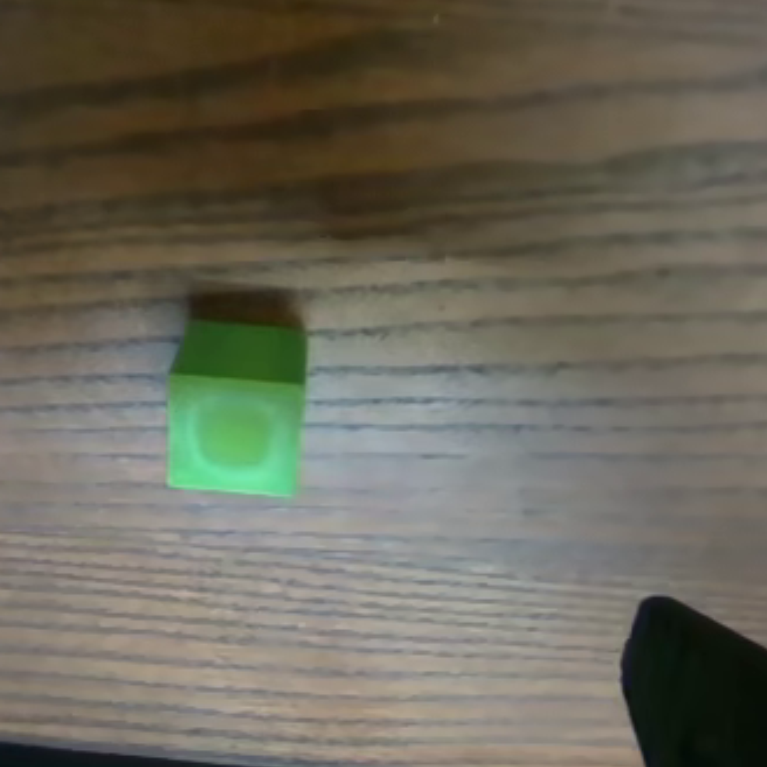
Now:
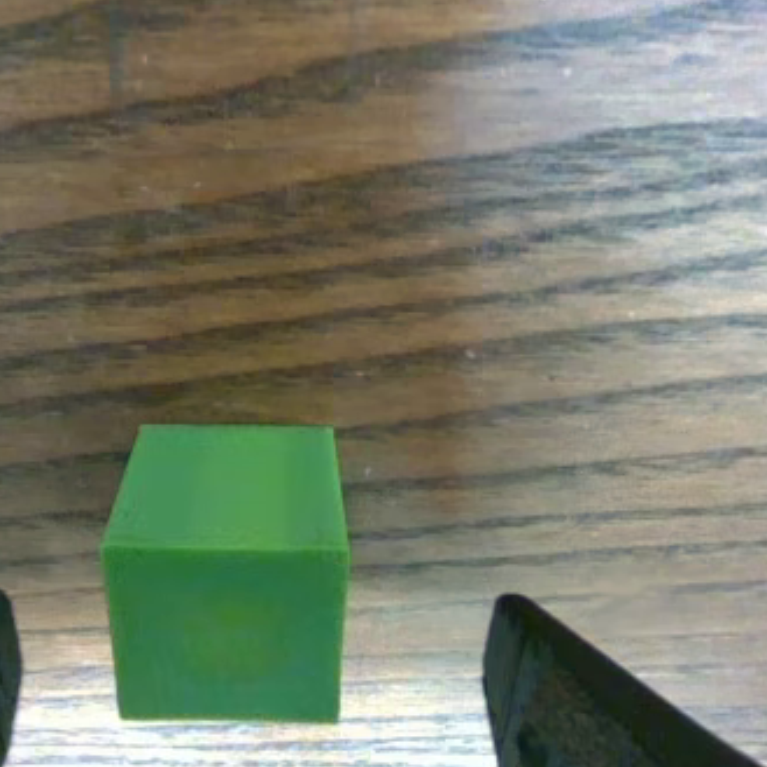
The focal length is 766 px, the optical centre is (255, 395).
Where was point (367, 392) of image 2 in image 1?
[328, 310]
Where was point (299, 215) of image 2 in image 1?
[293, 199]
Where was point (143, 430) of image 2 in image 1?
[193, 323]
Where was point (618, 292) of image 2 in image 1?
[482, 258]
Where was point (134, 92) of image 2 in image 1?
[202, 120]
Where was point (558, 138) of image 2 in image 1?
[446, 165]
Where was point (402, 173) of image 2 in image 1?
[354, 178]
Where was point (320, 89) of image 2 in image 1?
[309, 127]
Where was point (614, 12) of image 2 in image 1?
[478, 96]
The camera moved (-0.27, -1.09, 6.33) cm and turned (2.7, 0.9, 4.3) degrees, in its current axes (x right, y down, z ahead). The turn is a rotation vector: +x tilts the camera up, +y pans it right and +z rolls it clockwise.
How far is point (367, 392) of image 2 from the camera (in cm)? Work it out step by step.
Same point in image 1: (328, 310)
Lens distortion: small
Without the rotation = (328, 310) rotated by (-2.7, -0.9, -4.3) degrees = (310, 342)
Shift in x = 310 - 367 = -57 px
Pixels from centre = 310 - 255 = 55 px
Depth = (focal length × move right - pixels from centre × move ahead) / shift = (766 × (-0.27) - 55 × 6.33) / (-57) = (-206.82 - 348.15) / (-57) = -554.97 / (-57) = 9.7 cm
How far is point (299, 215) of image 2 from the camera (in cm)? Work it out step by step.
Same point in image 1: (293, 199)
Lens distortion: small
Without the rotation = (293, 199) rotated by (-2.7, -0.9, -4.3) degrees = (267, 235)
Shift in x = 267 - 299 = -32 px
Pixels from centre = 267 - 255 = 12 px
Depth = (focal length × move right - pixels from centre × move ahead) / shift = (766 × (-0.27) - 12 × 6.33) / (-32) = (-206.82 - 75.96) / (-32) = -282.78 / (-32) = 8.8 cm
